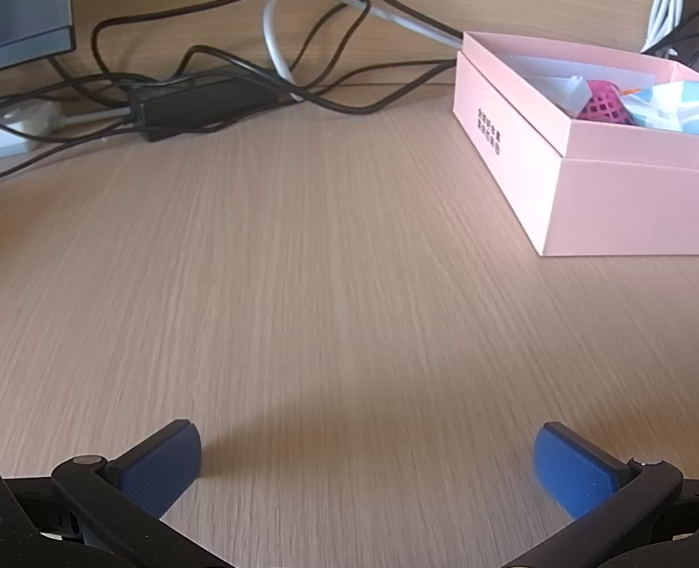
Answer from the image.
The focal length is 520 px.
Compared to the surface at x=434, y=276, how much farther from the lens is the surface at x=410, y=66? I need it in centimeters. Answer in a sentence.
The difference in camera distance, the surface at x=410, y=66 minus the surface at x=434, y=276, is 21 centimeters.
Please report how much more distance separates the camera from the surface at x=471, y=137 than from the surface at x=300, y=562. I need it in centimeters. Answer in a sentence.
With the surface at x=300, y=562 set to zero depth, the surface at x=471, y=137 sits at 21 centimeters.
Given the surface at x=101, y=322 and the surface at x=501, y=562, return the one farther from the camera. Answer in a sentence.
Comparing how far the surface at x=101, y=322 and the surface at x=501, y=562 are from the camera, the farther is the surface at x=101, y=322.
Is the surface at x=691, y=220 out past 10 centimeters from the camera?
yes
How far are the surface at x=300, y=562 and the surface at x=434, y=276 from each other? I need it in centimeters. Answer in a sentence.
The segment joining the surface at x=300, y=562 and the surface at x=434, y=276 has a length of 13 centimeters.
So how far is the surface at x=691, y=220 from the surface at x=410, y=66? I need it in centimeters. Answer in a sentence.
The surface at x=410, y=66 lies at a distance from the surface at x=691, y=220 of about 29 centimeters.
